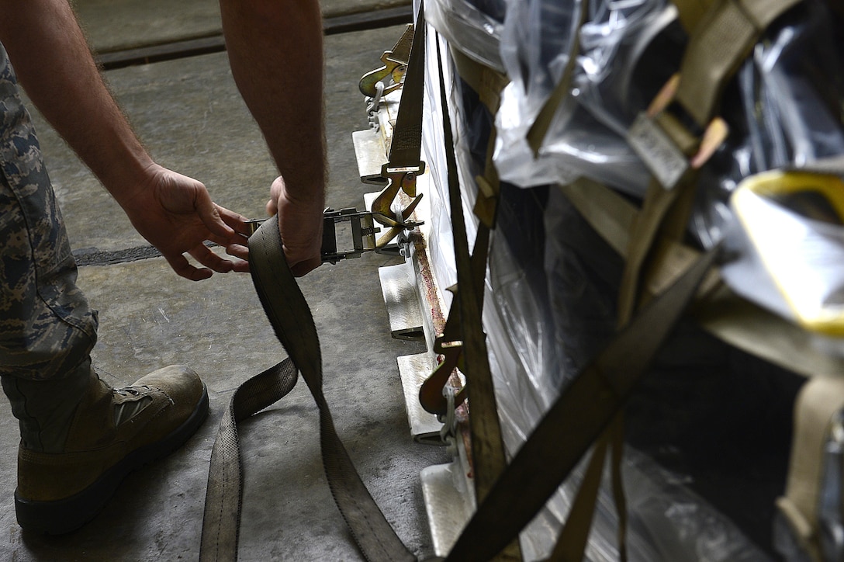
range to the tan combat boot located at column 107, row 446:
1.49 m
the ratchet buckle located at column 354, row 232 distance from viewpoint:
1.66 m
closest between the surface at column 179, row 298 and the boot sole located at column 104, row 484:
the boot sole located at column 104, row 484
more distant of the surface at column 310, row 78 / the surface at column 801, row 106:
the surface at column 310, row 78
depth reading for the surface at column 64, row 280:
1.45 m
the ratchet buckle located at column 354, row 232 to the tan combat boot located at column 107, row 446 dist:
0.44 m
